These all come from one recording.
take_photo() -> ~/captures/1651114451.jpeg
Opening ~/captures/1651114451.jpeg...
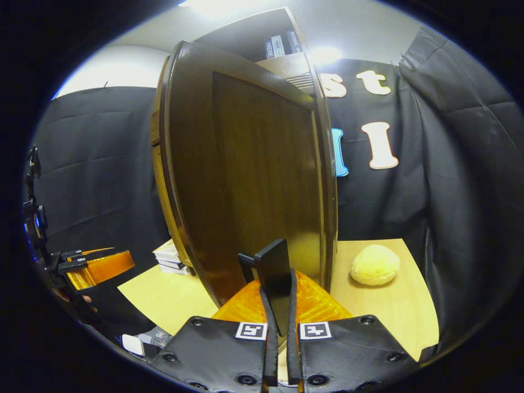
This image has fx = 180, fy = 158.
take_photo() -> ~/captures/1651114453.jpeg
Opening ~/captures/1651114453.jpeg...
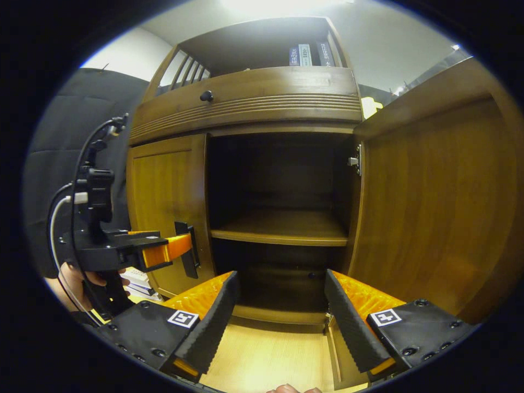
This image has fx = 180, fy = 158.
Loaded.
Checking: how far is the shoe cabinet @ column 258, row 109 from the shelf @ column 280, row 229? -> 0.266 metres
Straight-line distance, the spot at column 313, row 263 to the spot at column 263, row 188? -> 0.386 metres
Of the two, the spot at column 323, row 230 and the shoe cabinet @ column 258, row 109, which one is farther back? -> the spot at column 323, row 230
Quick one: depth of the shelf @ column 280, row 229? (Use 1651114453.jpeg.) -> 0.356 metres
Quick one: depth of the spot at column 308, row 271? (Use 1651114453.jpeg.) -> 0.580 metres
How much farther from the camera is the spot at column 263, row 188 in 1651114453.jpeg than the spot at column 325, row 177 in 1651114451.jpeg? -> 0.316 metres
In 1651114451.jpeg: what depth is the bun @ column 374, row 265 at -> 0.397 metres
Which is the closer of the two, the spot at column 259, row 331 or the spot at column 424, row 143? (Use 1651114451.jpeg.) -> the spot at column 259, row 331
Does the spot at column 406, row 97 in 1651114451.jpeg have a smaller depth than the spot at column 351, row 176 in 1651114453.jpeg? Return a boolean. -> false
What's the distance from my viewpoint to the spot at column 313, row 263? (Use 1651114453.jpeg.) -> 0.627 metres
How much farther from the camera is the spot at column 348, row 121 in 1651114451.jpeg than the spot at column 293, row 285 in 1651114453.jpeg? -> 0.319 metres
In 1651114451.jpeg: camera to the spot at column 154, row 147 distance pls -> 0.492 metres
